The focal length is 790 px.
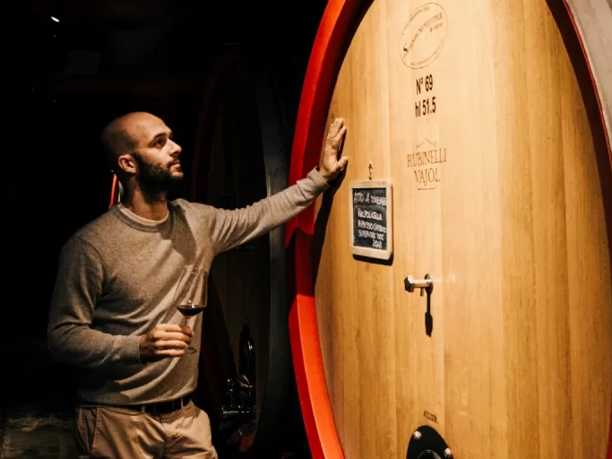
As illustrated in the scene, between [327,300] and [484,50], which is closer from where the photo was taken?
[484,50]

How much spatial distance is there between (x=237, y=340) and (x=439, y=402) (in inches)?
59.7

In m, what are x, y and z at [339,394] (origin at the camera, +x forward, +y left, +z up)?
(1.97, -0.08, -0.41)

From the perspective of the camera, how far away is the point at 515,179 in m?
1.18

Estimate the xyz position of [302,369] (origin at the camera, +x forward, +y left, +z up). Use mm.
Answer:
(2049, 9, -365)

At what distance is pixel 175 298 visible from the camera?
242 cm

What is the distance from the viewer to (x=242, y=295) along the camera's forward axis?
2768mm

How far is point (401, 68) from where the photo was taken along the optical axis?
158 centimetres

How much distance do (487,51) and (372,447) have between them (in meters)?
0.95

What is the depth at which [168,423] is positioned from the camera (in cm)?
242

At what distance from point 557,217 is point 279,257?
1.21 meters

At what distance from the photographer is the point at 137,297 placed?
2370 millimetres

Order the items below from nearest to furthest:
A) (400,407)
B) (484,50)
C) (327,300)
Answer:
1. (484,50)
2. (400,407)
3. (327,300)

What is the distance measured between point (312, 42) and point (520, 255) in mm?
1999

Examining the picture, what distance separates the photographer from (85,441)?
242cm

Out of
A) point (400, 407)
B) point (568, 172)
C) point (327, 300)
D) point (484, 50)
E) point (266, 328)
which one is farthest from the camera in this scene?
point (266, 328)

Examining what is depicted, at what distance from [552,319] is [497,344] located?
15cm

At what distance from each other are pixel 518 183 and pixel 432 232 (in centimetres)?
30

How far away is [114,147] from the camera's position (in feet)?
8.33

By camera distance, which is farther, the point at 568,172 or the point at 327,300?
the point at 327,300

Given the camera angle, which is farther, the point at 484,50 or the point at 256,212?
the point at 256,212

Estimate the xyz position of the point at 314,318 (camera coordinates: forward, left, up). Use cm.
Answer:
(212, -2, -24)

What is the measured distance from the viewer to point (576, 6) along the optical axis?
95 centimetres
